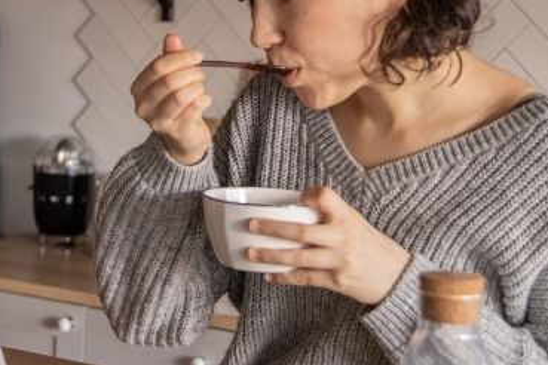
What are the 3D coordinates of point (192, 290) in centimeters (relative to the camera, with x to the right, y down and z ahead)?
(-10, 13, 164)

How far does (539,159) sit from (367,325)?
0.32 metres

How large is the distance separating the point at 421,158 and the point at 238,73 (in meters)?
1.59

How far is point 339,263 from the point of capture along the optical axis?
1.25 m

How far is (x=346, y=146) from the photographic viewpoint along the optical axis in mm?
1682

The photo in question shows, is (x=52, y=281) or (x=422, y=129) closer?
(x=422, y=129)

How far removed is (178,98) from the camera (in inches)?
57.4

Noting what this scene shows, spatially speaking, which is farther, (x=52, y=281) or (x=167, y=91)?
(x=52, y=281)

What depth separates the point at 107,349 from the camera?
2757 millimetres

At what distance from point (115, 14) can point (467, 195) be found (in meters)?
1.93

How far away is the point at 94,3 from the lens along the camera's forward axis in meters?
3.37

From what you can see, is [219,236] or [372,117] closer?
[219,236]

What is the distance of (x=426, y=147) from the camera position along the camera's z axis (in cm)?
160

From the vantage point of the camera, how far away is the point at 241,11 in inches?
123

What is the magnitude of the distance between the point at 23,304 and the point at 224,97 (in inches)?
26.8

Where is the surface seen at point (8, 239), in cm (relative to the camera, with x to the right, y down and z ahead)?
(-66, 14, 340)

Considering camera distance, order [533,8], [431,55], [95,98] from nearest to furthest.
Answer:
[431,55] < [533,8] < [95,98]

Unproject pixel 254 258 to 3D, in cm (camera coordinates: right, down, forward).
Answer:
(-2, 7, 124)

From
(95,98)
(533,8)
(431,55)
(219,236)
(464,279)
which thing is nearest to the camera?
(464,279)

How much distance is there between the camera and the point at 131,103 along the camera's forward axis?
10.9 ft

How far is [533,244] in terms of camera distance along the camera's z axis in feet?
4.91

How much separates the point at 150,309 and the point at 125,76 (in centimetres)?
176

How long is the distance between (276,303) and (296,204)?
37 centimetres
